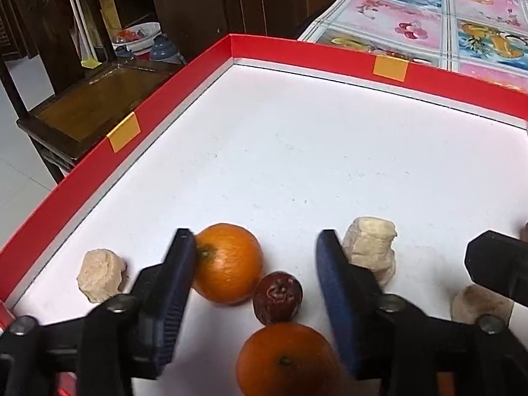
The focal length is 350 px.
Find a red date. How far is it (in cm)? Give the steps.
Pixel: (278, 297)
Edges: (251, 302), (303, 292)
Span in the image = sqrt((303 - 251)**2 + (302 - 292)**2) = 53 px
Actual span ~ 1.9 cm
Distance = focal length * actual span / span in the image = 350 * 1.9 / 53 = 12.5 cm
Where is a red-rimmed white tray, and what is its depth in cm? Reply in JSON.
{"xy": [461, 89], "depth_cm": 21.8}
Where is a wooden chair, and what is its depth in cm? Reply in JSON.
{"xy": [81, 117], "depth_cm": 81.5}
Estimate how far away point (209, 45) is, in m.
1.56
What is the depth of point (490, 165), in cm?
18.2
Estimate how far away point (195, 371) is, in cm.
11.4
